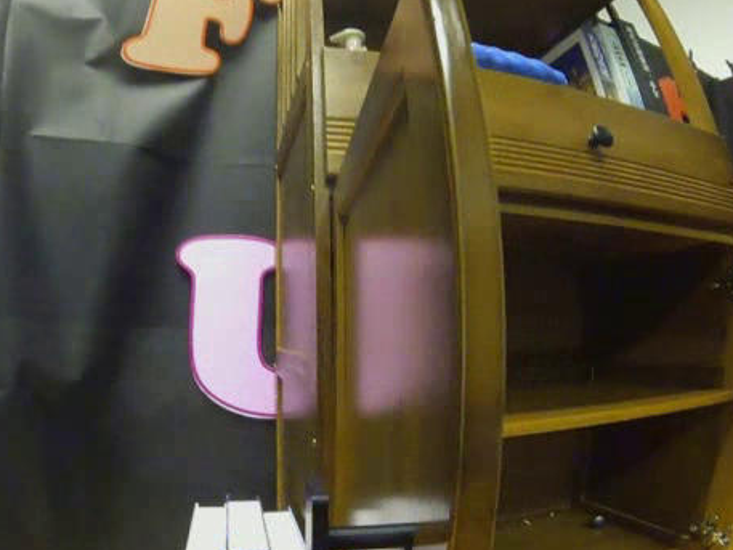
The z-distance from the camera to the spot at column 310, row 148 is 42.6 cm.
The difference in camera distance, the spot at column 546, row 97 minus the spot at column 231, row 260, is -21.5 cm.
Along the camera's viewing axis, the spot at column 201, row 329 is 65.7 cm out.
